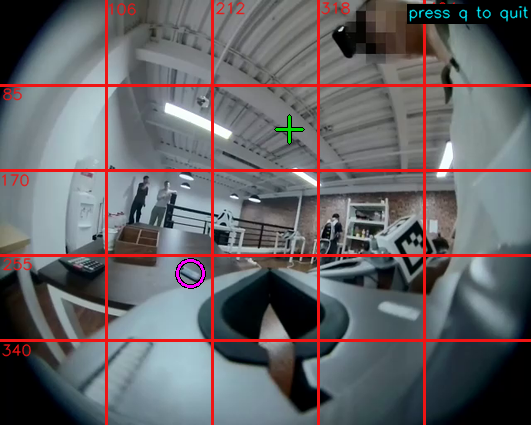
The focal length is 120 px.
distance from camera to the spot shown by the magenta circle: 1.4 feet
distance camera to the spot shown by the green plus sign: 6.2 feet
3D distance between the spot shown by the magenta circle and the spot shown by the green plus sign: 7.5 feet
